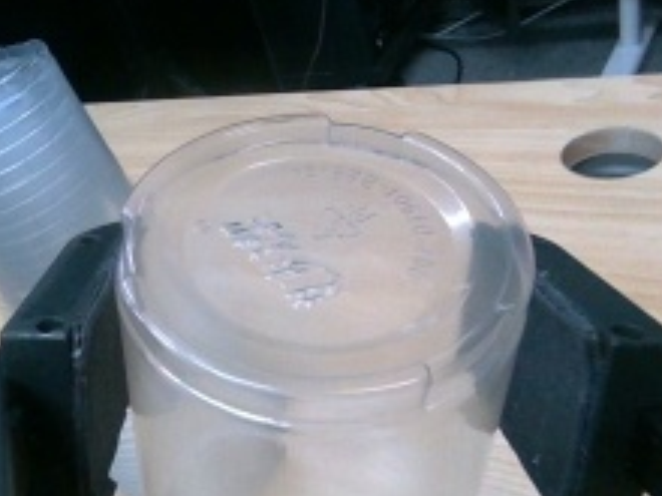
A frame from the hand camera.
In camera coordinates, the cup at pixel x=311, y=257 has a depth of 0.084m.
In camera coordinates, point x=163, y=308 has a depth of 0.075m.
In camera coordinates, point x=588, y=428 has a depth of 0.078m.
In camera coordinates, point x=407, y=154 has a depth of 0.097m.
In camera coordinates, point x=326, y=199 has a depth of 0.091m.
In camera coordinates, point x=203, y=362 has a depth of 0.070m.
